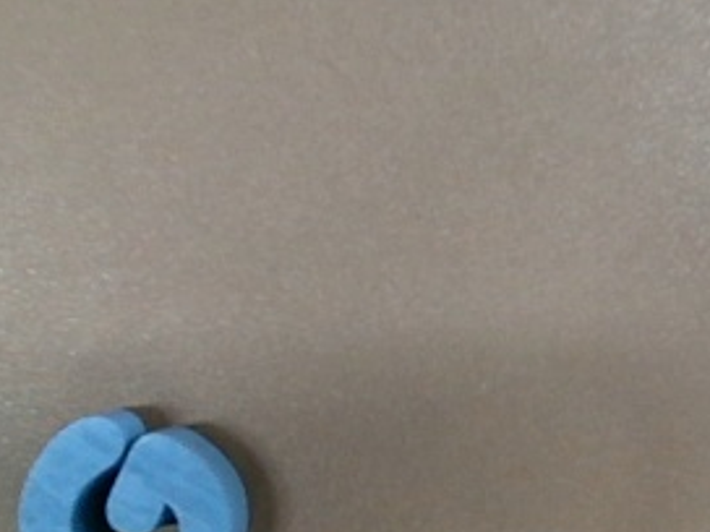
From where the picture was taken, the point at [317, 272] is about 14.7 centimetres away.
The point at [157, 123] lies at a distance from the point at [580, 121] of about 6.0 centimetres.
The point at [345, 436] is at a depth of 14.6 centimetres.
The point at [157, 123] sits 15.1 centimetres from the camera.
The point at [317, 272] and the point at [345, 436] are 2.4 centimetres apart.
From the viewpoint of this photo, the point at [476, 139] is 14.2 centimetres away.
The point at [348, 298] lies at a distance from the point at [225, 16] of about 4.2 centimetres.
